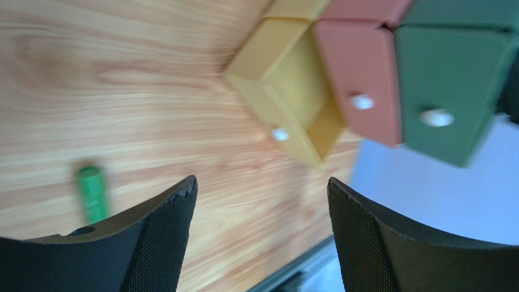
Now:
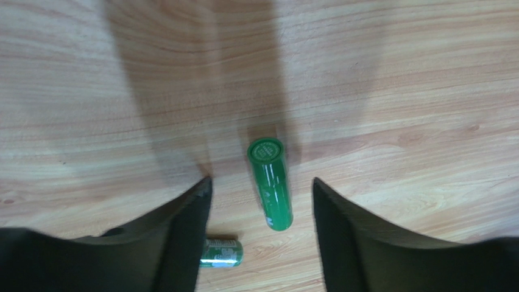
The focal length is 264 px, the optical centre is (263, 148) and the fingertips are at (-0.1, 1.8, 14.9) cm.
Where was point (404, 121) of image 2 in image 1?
[182, 159]
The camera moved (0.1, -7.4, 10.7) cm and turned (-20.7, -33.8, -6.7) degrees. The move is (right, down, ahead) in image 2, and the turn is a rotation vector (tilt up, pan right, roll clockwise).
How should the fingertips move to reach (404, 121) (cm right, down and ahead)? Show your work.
Match in image 1: (182, 159)
Lens distortion: small
Corrected for the turn = (182, 159) rotated by (20.7, 33.8, 6.7) degrees = (349, 57)
Shift in y = 57 − 121 = -64 px
Pixels from centre = 57 − 148 = -91 px
Depth = (focal length × move down − pixels from centre × move ahead) ÷ shift = (264 × (-7.4) − (-91) × 10.7) ÷ (-64) = (-1953.6 − (-973.7)) ÷ (-64) = -979.9 ÷ (-64) = 15.3 cm
Right of the camera = (x − centre x) × depth ÷ focal length = (404 − 263) × 15.3 ÷ 264 = 8.2 cm
Down from the camera = (y − centre y) × depth ÷ focal length = (121 − 148) × 15.3 ÷ 264 = -1.6 cm
From the fingertips = (right, down, depth) − fingertips = (8.2, -1.6, 15.3) − (-0.1, 1.8, 14.9) = (8.3, -3.4, 0.4) cm
Would closing now pinch that exact spot? no
